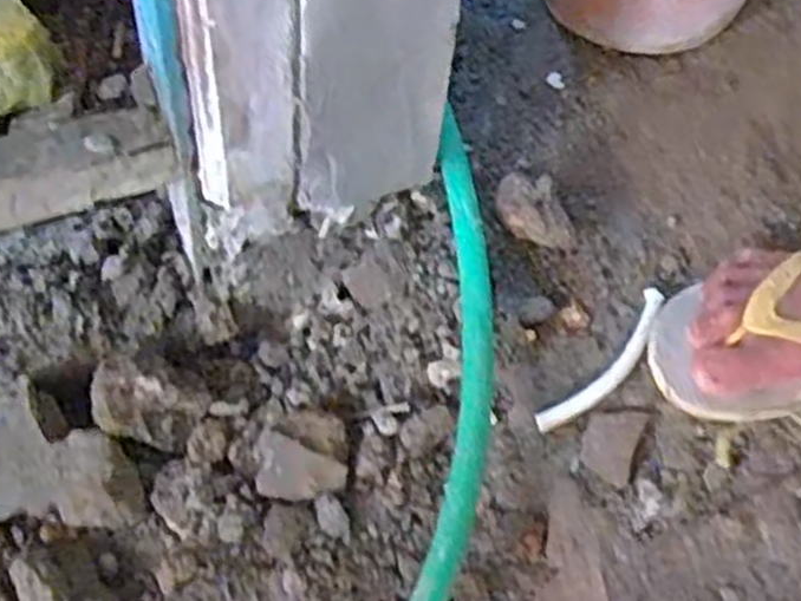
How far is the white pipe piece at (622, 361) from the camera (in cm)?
58.6
